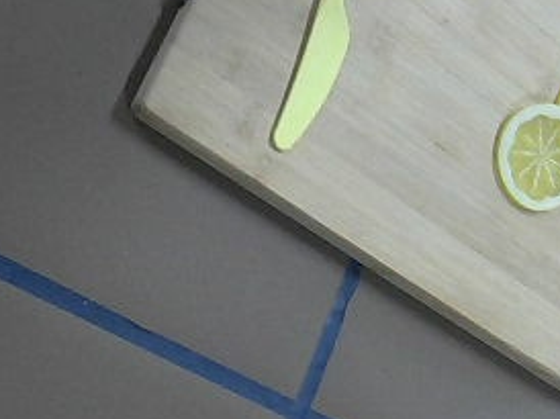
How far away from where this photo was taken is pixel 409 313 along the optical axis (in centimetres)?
52.0

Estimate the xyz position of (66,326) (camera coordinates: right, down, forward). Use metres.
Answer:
(-0.098, 0.053, 0.431)

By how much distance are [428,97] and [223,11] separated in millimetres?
123

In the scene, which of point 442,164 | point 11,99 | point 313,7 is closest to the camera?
point 11,99

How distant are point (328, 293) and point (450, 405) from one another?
101 mm

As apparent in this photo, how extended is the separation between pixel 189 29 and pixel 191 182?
0.236 feet

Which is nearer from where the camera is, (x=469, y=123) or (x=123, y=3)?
(x=123, y=3)

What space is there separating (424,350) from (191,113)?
186 mm

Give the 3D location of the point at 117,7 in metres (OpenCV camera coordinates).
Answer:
(-0.077, -0.095, 0.456)

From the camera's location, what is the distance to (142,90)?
446 millimetres

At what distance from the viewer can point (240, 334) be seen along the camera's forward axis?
472 millimetres

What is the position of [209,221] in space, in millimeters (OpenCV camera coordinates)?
(-35, 6, 469)

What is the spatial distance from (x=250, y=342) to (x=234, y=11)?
0.161 metres

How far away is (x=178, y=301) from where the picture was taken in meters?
0.458

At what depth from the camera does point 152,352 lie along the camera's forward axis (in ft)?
1.473

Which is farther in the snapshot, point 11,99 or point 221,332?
point 221,332

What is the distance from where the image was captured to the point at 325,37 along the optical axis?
488 millimetres

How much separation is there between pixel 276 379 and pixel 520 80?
21.7cm

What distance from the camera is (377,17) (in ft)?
1.656

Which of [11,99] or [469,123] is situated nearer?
[11,99]

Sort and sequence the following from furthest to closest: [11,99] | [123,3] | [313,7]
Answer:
[313,7] > [123,3] > [11,99]

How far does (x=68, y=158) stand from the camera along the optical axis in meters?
0.438

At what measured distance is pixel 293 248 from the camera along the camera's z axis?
0.490 metres
